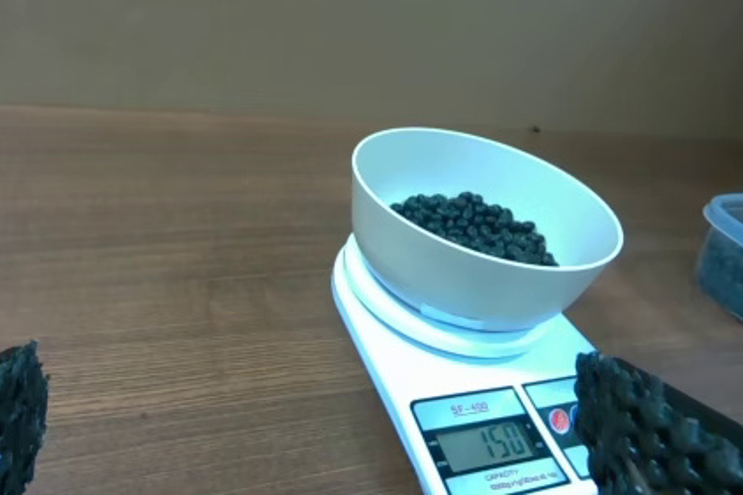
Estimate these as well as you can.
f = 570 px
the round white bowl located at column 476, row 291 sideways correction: 79 millimeters right
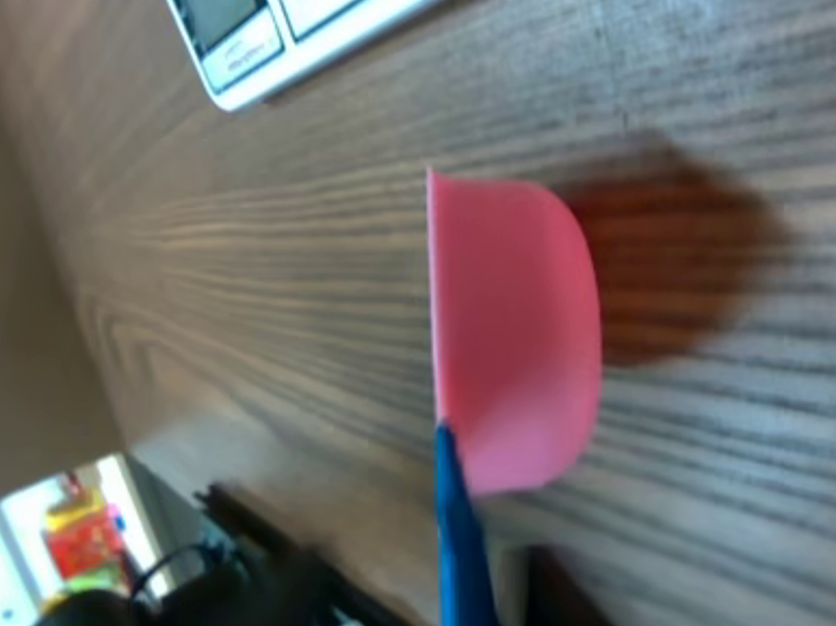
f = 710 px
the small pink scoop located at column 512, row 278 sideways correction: 15 millimeters right
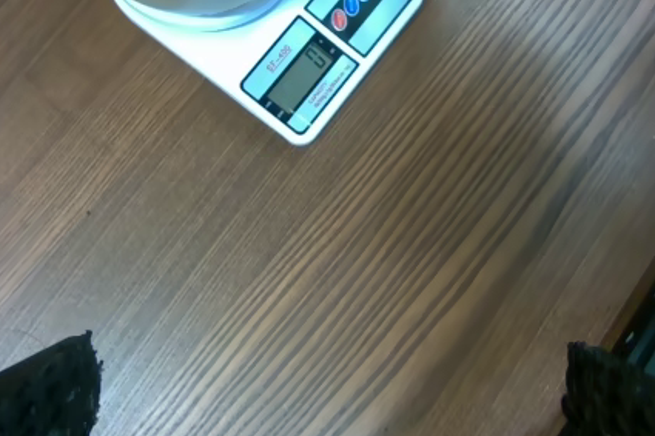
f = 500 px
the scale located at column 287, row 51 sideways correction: 38 millimeters left
